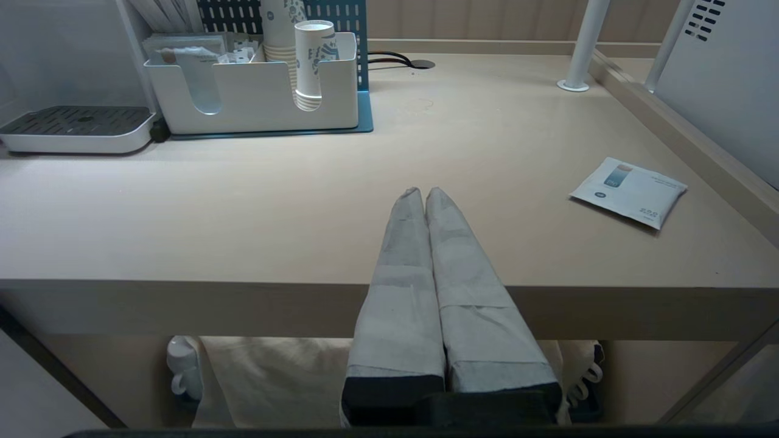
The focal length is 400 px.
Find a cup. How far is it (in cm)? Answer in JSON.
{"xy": [314, 31], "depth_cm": 52.0}
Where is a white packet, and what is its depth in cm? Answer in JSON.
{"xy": [623, 187], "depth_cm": 48.4}
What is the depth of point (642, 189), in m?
0.480
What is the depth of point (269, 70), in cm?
53.4
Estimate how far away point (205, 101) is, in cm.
55.6
